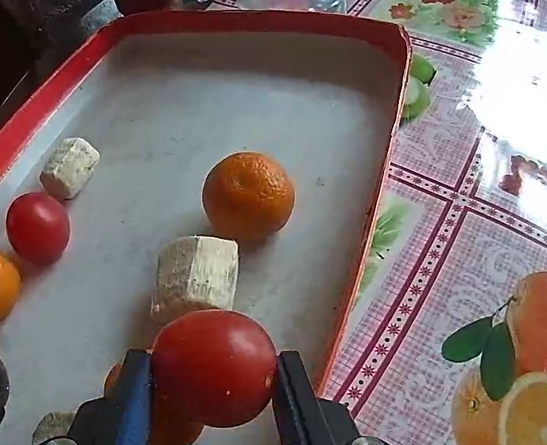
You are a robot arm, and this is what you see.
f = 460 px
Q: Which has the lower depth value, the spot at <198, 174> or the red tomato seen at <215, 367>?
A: The red tomato seen at <215, 367>, it seems.
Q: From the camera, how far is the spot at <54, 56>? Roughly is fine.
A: Depth: 420mm.
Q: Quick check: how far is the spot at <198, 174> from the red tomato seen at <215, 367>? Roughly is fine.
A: They're about 132mm apart.
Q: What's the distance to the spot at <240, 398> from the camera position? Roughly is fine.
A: Around 103mm.
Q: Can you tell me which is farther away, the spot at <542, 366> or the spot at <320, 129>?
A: The farther one is the spot at <320, 129>.
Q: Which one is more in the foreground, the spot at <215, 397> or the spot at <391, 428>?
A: The spot at <215, 397> is nearer the lens.
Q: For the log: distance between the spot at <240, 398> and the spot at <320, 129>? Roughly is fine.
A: About 156mm, straight-line.
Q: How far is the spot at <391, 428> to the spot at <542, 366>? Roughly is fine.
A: ~63mm
